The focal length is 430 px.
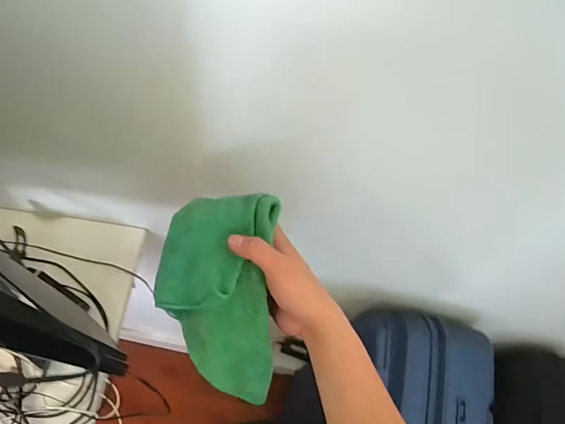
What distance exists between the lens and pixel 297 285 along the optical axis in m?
0.393

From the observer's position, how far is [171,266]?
1.493 feet

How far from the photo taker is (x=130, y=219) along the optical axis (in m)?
0.688

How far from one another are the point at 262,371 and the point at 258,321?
76 millimetres

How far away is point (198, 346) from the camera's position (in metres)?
0.448

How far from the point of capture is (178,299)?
446 millimetres

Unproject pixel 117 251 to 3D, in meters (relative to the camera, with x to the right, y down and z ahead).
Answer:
(-0.274, 0.064, 0.681)

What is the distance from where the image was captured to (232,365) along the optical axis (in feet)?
1.454

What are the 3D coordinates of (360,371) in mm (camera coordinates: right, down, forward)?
(80, 143, 385)

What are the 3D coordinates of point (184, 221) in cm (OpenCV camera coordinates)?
(-10.6, 1.0, 45.7)

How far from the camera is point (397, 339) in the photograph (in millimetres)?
724

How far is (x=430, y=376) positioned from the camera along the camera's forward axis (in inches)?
27.38

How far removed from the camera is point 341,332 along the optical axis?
0.398 m
